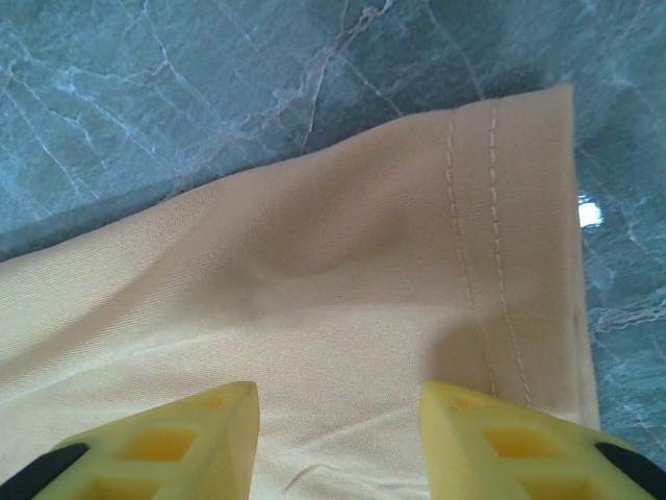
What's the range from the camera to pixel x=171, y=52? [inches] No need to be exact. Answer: Roughly 3 in.
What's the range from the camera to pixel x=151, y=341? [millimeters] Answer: Roughly 107 mm.
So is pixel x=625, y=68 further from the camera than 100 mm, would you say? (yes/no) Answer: no
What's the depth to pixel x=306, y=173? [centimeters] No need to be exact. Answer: The camera is 8 cm from pixel x=306, y=173.
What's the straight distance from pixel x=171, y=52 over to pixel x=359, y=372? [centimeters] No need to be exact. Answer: About 8 cm apart.
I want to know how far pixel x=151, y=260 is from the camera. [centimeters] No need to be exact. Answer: Its depth is about 10 cm.
